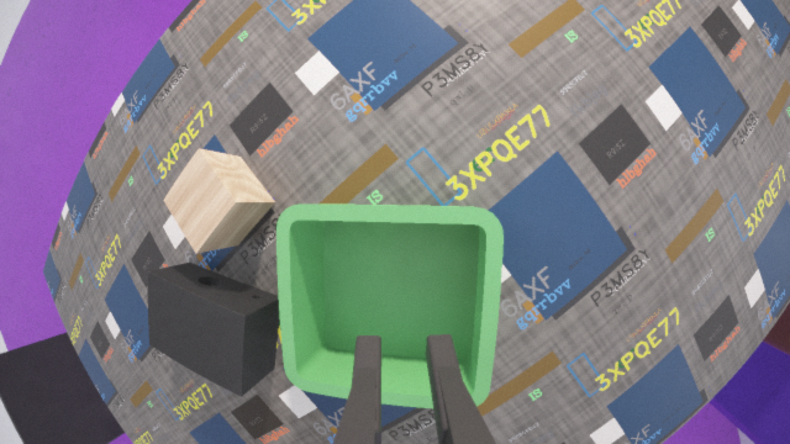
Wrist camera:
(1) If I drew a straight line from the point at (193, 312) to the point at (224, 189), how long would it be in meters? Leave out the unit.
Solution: 0.081
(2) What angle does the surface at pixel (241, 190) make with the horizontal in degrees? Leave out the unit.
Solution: 90
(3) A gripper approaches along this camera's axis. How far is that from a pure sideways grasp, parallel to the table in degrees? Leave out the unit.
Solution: 79
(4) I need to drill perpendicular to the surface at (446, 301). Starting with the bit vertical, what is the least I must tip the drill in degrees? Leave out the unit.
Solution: 0
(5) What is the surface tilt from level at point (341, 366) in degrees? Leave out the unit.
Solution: 90
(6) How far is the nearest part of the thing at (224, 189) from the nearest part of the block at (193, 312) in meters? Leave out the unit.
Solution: 0.026
